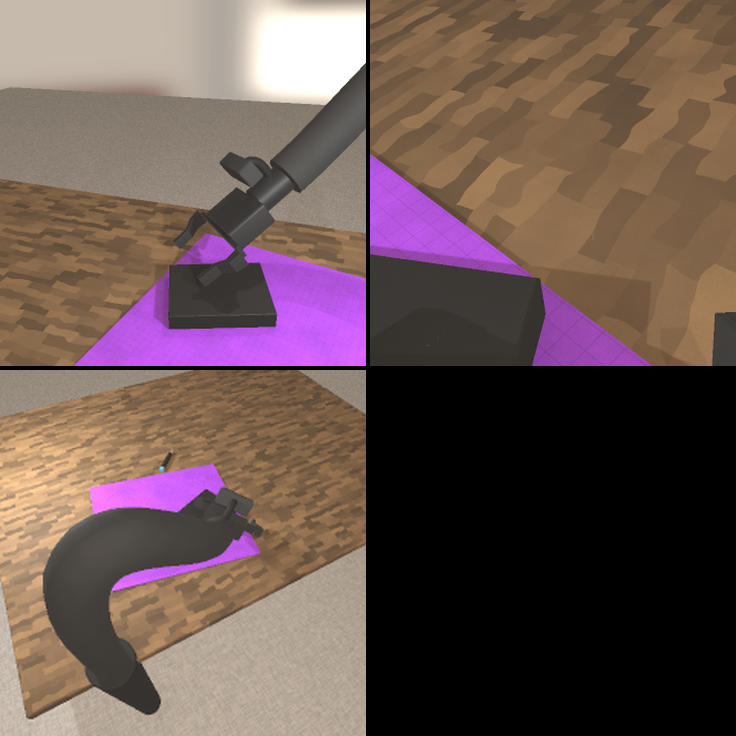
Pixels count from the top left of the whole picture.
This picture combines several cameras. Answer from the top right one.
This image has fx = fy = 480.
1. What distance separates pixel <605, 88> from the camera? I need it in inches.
It's roughly 10.9 inches from the lens.
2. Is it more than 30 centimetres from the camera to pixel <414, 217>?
No.
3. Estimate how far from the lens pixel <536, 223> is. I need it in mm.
The camera is 199 millimetres from pixel <536, 223>.
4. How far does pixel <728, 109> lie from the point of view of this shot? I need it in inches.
That's 9.8 inches.
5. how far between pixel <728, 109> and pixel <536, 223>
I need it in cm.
Straight line: 12.0 centimetres.
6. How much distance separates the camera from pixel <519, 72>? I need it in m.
Its depth is about 0.303 metres.
